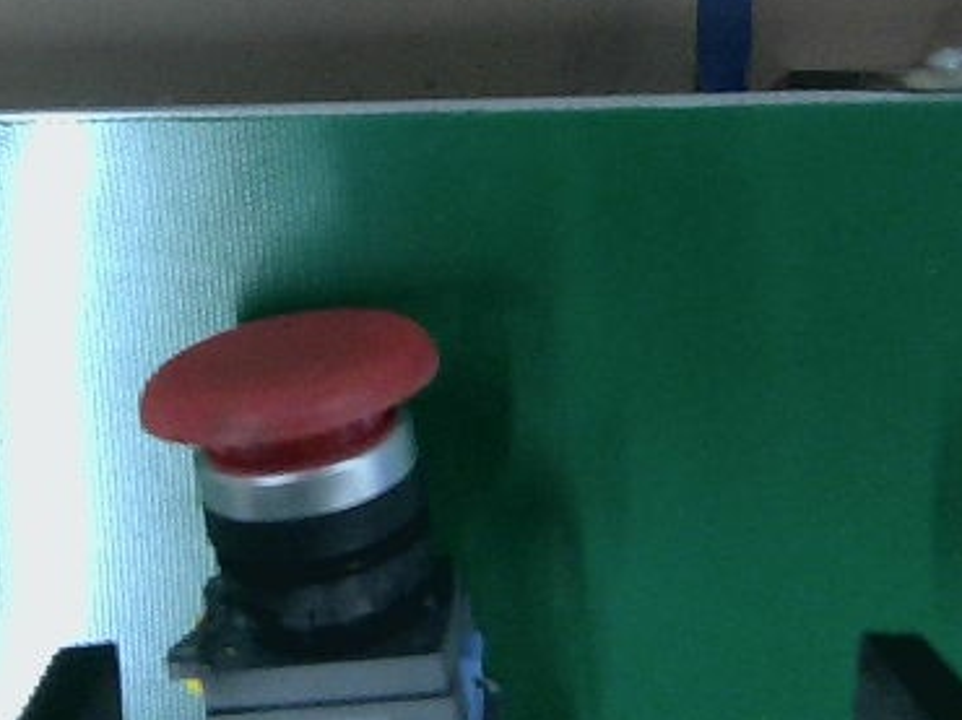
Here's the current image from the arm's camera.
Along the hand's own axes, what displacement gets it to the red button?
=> Left 25 millimetres, then up 38 millimetres, then back 6 millimetres
